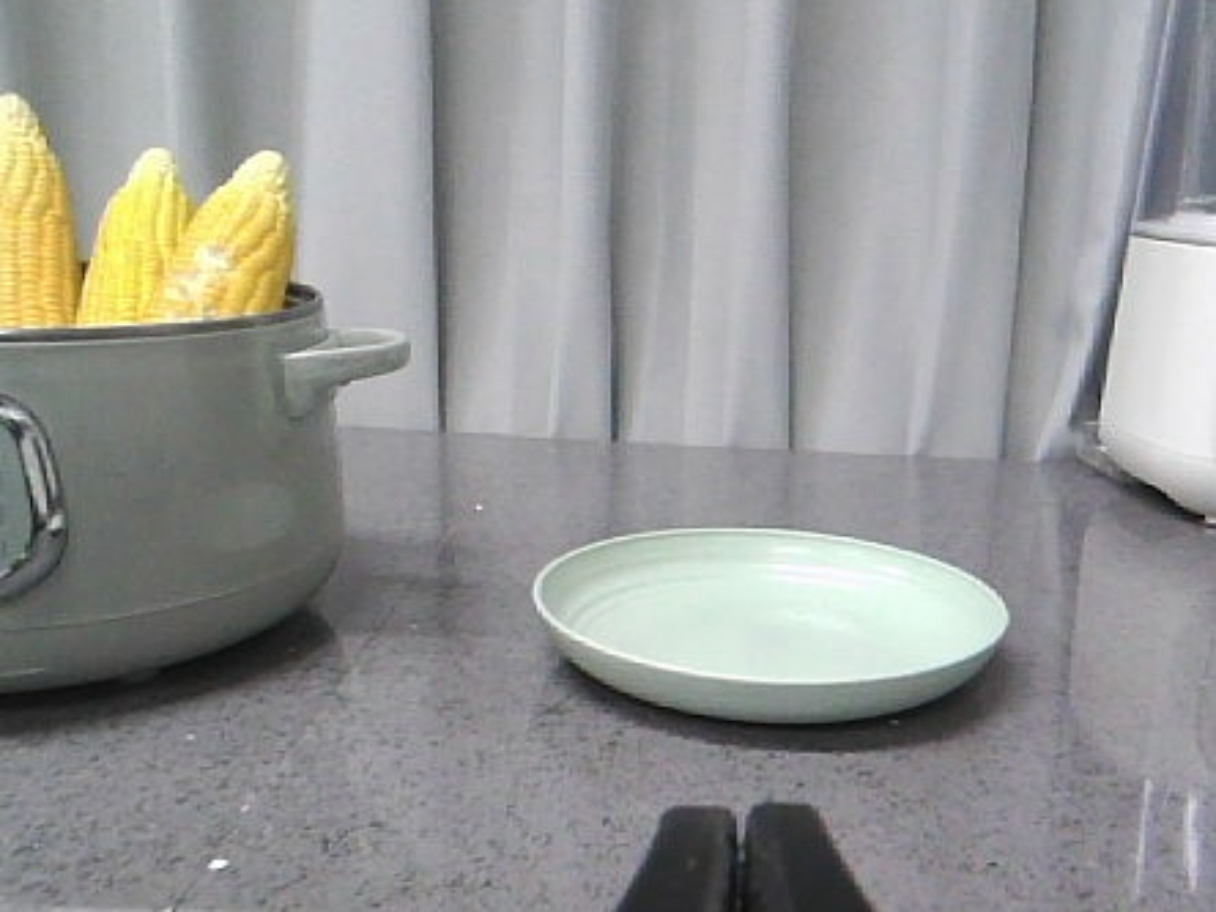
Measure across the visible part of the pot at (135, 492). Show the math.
True size: about 12.2 cm
Edge pixels: (117, 327), (154, 667)
Apparent size = sqrt((154 - 117)^2 + (667 - 327)^2) = 342 px
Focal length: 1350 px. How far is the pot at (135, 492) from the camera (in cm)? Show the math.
Distance = focal length * true size / apparent size = 1350 * 12.2 / 342 = 48.2 cm
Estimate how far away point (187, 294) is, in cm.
53.6
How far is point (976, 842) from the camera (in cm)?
43.4
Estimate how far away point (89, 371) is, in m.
0.452
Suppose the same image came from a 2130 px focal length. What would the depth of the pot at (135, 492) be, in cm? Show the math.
Distance = focal length * true size / apparent size = 2130 * 12.2 / 342 = 76.0 cm
